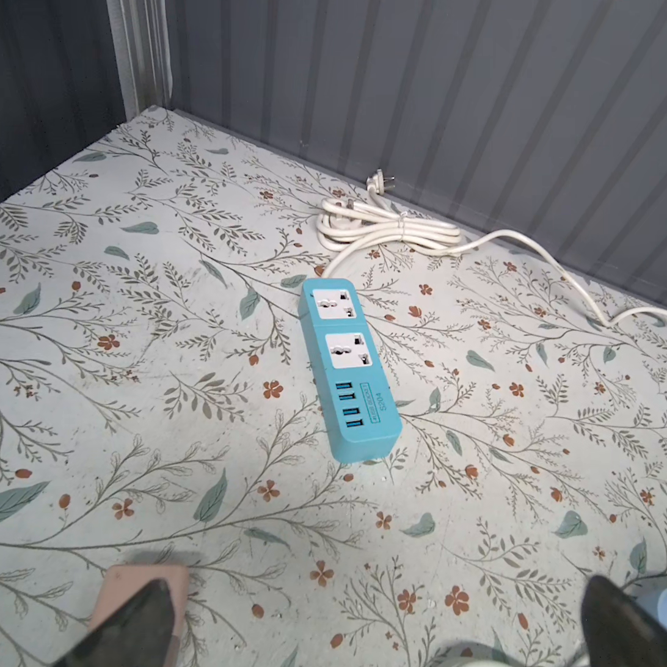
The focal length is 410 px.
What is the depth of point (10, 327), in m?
0.30
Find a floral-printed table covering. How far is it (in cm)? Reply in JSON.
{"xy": [55, 405], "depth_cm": 27.9}
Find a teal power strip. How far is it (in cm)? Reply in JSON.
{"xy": [361, 413], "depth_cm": 30.6}
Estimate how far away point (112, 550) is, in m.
0.24
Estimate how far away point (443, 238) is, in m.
0.49
